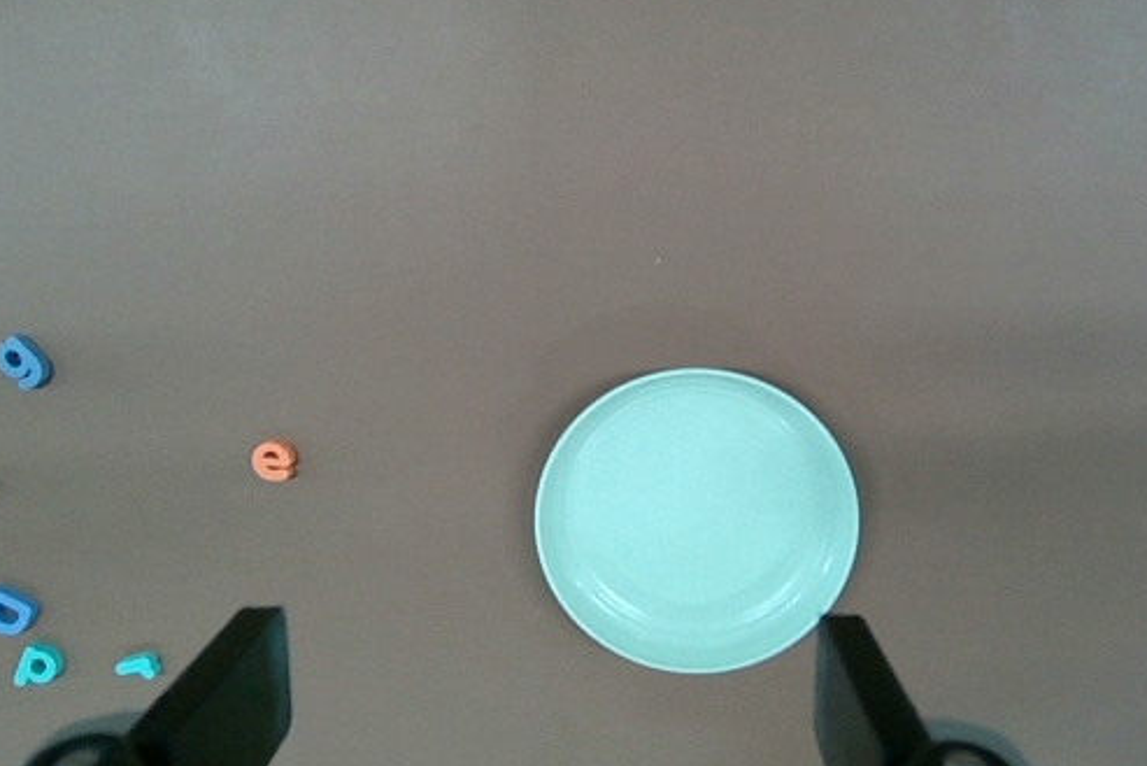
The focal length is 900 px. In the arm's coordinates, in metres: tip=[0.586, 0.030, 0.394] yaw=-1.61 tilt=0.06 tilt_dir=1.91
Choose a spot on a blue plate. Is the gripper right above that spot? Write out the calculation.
Blue plate: at (699, 518)
Where the gripper would land: (630, 315)
Offset right in the image ≈ 0.042 m
Offset up in the image ≈ -0.129 m
Image right, in the arm's axes = (cos(yaw), sin(yaw)) = (cos(-1.61), sin(-1.61)) = (-0.039, -0.999)
Image up, in the arm's axes = (-sin(yaw), cos(yaw)) = (0.999, -0.039)
Move = offset right × image right + offset up × image up = 0.042 × (-0.039, -0.999) + (-0.129) × (0.999, -0.039) = (-0.131, -0.037) m
New position = tip + move = (0.586, 0.030) + (-0.131, -0.037) = (0.455, -0.007) m
Length of the move = √((-0.131)² + (-0.037)²) = 0.136 m
Lined up (within 0.02 m)? 0.136 ≥ 0.02, so no
